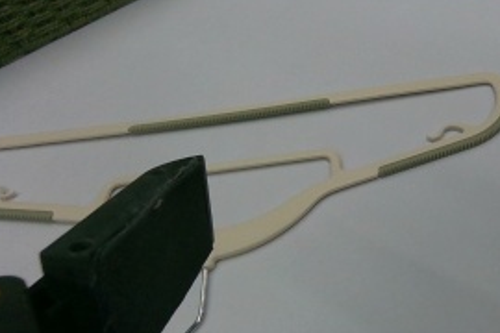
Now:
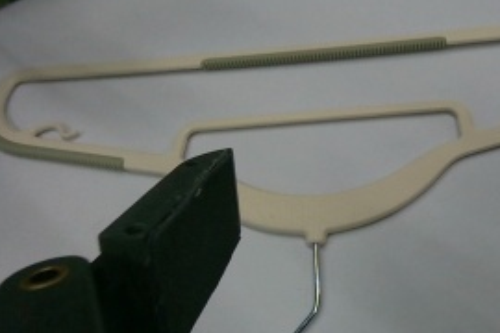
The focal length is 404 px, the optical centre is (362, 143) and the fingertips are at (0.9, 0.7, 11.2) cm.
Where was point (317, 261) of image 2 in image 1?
[205, 282]
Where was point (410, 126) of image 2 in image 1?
[292, 171]
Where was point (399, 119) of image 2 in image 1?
[284, 166]
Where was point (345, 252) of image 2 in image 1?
[229, 274]
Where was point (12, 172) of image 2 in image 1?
out of view
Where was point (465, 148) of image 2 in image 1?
[332, 186]
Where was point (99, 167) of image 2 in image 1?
[31, 221]
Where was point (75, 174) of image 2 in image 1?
[9, 228]
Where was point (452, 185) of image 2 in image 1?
[322, 217]
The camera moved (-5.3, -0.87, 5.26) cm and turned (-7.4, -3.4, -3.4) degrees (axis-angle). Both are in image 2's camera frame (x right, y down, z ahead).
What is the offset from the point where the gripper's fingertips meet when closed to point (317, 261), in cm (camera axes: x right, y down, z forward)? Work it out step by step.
Match in image 1: (205, 282)
Lens distortion: small
Corrected for the turn = (205, 282) rotated by (7.4, 3.4, 3.4) degrees = (231, 215)
Disparity in x = 231 − 317 = -86 px
Pixels from centre = 231 − 362 = -131 px
Depth = (focal length × move right − pixels from centre × move ahead) ÷ disparity = (404 × (-5.3) − (-131) × 5.26) ÷ (-86) = (-2141.2 − (-689.06)) ÷ (-86) = -1452.14 ÷ (-86) = 16.9 cm
Right of the camera = (x − centre x) × depth ÷ focal length = (317 − 362) × 16.9 ÷ 404 = -1.9 cm
Down from the camera = (y − centre y) × depth ÷ focal length = (261 − 143) × 16.9 ÷ 404 = 4.9 cm
From the fingertips = (right, down, depth) − fingertips = (-1.9, 4.9, 16.9) − (0.9, 0.7, 11.2) = (-2.8, 4.2, 5.7) cm
If I closed now, would that point be between the fingertips? no
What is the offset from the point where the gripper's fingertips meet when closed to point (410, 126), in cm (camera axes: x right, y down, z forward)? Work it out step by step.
Match in image 1: (292, 171)
Lens distortion: small
Corrected for the turn = (292, 171) rotated by (7.4, 3.4, 3.4) degrees = (317, 115)
Disparity in x = 317 − 410 = -93 px
Pixels from centre = 317 − 362 = -45 px
Depth = (focal length × move right − pixels from centre × move ahead) ÷ disparity = (404 × (-5.3) − (-45) × 5.26) ÷ (-93) = (-2141.2 − (-236.7)) ÷ (-93) = -1904.5 ÷ (-93) = 20.5 cm
Right of the camera = (x − centre x) × depth ÷ focal length = (410 − 362) × 20.5 ÷ 404 = 2.4 cm
Down from the camera = (y − centre y) × depth ÷ focal length = (126 − 143) × 20.5 ÷ 404 = -0.9 cm
From the fingertips = (right, down, depth) − fingertips = (2.4, -0.9, 20.5) − (0.9, 0.7, 11.2) = (1.5, -1.6, 9.3) cm
If I closed now, would that point be between the fingertips? no
